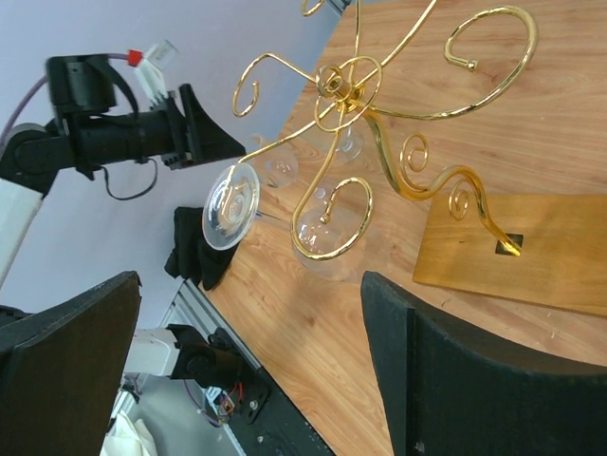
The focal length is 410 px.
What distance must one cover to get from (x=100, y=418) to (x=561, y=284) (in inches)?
17.49

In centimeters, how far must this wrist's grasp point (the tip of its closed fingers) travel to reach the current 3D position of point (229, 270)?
72.0

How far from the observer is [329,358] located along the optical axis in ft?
1.984

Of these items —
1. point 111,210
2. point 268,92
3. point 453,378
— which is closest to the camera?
point 453,378

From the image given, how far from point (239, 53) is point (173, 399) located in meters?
0.736

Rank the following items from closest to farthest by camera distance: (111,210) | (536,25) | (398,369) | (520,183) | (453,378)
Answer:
(453,378) < (398,369) < (520,183) < (536,25) < (111,210)

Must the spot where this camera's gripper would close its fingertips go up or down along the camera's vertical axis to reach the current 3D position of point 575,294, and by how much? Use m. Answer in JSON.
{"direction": "down", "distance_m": 0.046}

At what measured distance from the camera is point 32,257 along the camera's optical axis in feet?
2.448

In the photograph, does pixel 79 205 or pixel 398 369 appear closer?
pixel 398 369

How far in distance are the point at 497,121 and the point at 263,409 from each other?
54.5cm

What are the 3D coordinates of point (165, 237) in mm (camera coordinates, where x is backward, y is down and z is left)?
(-897, 20, 313)

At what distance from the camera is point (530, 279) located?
1.464ft

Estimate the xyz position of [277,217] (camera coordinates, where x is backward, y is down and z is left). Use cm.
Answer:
(-80.3, -2.2, 5.3)

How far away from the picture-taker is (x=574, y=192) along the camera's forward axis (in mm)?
467

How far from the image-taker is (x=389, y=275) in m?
0.588

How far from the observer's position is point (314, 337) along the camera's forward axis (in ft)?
2.090

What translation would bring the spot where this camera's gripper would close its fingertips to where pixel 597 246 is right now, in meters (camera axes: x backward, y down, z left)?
(-0.271, -0.001, -0.302)

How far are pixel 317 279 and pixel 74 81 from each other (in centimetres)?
44.6

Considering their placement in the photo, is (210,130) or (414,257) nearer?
(210,130)

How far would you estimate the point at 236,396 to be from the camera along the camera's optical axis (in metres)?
0.692

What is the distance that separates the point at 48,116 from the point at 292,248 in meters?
0.496

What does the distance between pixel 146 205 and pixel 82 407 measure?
0.804 m

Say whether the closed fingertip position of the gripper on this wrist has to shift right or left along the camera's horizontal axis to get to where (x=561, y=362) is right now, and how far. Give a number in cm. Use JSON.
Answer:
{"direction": "right", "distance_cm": 6.5}

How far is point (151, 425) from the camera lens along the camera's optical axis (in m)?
0.843

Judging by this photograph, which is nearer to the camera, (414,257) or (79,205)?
(414,257)

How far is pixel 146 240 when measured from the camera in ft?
2.869

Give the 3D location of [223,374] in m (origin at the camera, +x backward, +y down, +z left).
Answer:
(-0.672, 0.245, 0.135)
